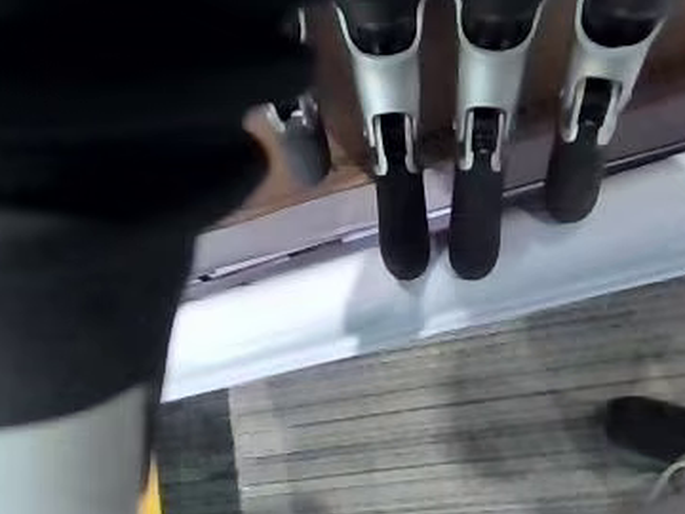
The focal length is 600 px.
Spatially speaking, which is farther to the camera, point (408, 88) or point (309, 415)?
point (309, 415)

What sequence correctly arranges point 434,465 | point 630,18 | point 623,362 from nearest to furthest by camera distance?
point 630,18 < point 623,362 < point 434,465

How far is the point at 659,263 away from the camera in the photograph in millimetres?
151

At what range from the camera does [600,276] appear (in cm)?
15.6

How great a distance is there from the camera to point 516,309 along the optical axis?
6.24 inches

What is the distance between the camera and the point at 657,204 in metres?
0.148

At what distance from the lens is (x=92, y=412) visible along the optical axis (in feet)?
0.228

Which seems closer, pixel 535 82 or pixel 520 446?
pixel 535 82

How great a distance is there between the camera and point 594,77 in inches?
4.40

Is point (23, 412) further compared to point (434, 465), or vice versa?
point (434, 465)

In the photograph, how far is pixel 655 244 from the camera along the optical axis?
150mm

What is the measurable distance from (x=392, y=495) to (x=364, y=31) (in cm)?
68.4

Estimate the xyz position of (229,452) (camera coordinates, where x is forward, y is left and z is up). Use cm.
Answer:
(79.8, 14.2, -24.8)

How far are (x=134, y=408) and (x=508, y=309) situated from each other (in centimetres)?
10.8

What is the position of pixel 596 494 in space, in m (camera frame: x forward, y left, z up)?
(0.607, -0.260, -0.242)

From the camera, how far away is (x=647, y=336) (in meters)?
0.588

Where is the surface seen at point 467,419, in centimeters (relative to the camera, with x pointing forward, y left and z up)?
(66.7, -13.9, -18.1)

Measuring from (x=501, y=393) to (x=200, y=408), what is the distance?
39.7 centimetres

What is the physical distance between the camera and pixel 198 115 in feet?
0.204

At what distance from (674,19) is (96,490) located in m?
0.138

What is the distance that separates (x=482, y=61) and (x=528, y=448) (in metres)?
0.610

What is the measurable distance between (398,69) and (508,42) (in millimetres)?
19

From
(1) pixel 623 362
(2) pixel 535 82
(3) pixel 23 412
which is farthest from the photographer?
(1) pixel 623 362
